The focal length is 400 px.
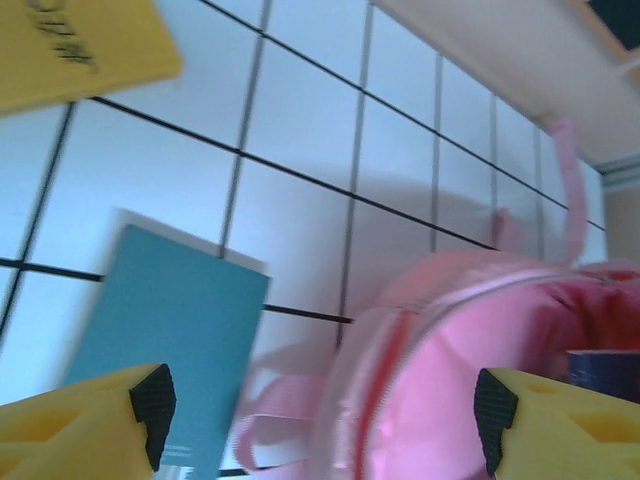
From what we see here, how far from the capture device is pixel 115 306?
20.1 centimetres

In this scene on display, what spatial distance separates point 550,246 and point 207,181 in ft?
1.455

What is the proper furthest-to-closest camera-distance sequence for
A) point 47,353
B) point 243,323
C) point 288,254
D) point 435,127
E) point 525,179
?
point 525,179, point 435,127, point 288,254, point 243,323, point 47,353

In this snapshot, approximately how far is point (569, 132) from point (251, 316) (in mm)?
562

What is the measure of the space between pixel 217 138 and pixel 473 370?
0.237m

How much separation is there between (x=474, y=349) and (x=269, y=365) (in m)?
0.142

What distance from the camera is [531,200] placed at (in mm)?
491

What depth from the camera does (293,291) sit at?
27.8 cm

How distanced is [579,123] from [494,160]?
21.6 centimetres

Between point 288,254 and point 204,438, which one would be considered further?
point 288,254

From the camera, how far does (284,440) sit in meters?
0.257

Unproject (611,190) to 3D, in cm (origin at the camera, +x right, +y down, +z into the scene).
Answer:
(50.9, -9.0, 67.9)

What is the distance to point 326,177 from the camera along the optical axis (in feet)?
1.019

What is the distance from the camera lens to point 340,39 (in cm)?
34.3

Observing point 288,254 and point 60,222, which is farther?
point 288,254

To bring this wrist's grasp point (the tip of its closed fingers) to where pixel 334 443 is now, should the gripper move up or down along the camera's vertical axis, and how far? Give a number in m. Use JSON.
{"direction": "down", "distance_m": 0.063}

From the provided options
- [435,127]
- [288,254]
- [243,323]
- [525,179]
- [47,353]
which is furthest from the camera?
[525,179]

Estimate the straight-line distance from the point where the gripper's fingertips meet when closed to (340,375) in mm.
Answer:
123

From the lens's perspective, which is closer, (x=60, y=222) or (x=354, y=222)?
(x=60, y=222)

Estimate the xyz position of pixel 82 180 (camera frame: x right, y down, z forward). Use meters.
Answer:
(-0.128, -0.034, 0.214)

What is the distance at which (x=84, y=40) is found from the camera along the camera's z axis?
8.38 inches

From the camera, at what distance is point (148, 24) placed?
0.770 ft

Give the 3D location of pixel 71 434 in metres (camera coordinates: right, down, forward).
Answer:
(-0.039, 0.030, 0.062)

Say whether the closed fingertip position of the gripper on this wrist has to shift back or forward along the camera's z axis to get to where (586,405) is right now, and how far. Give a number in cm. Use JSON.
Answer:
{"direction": "back", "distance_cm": 2.3}

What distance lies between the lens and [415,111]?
1.270 ft

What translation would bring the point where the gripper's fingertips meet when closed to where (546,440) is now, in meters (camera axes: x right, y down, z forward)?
(0.038, 0.000, -0.027)

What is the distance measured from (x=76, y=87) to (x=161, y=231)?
8.8cm
